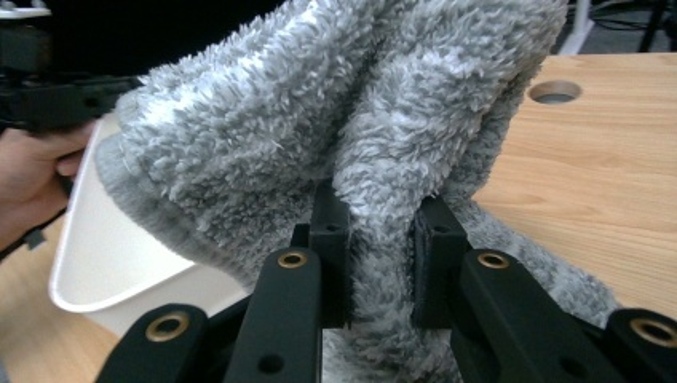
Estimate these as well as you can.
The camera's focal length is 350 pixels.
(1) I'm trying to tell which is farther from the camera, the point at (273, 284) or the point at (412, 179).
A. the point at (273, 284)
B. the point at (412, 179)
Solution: B
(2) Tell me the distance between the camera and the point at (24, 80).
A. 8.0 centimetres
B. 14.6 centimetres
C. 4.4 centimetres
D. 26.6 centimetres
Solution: D
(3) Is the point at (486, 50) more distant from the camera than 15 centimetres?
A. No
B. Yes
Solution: A
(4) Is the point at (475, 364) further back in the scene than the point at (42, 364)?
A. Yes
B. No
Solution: B
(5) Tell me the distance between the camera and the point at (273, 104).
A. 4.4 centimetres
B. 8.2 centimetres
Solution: B
